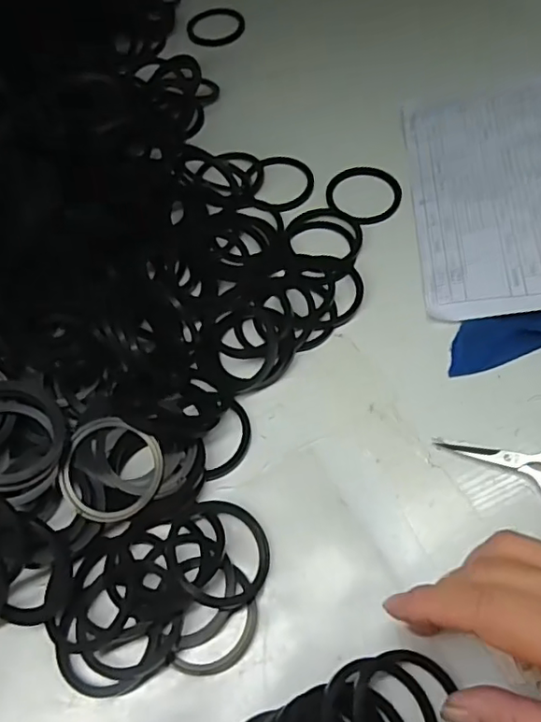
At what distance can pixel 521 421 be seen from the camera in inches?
13.19

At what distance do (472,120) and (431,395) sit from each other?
0.774ft

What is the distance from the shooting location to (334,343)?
0.373 meters

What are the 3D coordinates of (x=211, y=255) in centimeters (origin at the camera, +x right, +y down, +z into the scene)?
(-4.3, -7.7, 41.2)

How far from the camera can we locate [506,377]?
350mm

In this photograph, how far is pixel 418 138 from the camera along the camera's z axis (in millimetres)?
451

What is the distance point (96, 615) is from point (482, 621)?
193mm

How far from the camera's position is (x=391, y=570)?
0.975 feet

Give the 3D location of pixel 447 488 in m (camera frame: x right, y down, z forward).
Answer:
(0.100, 0.072, 0.319)

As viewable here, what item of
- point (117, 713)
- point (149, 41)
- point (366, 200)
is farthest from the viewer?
point (149, 41)

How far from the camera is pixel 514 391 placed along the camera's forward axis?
34.6 centimetres

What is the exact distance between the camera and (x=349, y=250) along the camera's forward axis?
403mm

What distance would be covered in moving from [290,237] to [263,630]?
0.260m

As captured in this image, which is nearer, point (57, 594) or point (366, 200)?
point (57, 594)

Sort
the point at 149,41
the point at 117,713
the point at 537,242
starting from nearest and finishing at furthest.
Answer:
the point at 117,713
the point at 537,242
the point at 149,41

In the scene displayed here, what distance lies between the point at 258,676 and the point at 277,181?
1.116 ft

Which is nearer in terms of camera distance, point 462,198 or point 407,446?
point 407,446

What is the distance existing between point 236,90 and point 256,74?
27mm

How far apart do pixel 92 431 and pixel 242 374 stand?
0.100 metres

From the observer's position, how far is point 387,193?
431mm

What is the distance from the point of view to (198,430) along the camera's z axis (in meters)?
0.335

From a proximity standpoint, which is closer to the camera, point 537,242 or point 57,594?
point 57,594

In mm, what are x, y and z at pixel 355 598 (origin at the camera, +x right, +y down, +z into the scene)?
(44, 123, 293)
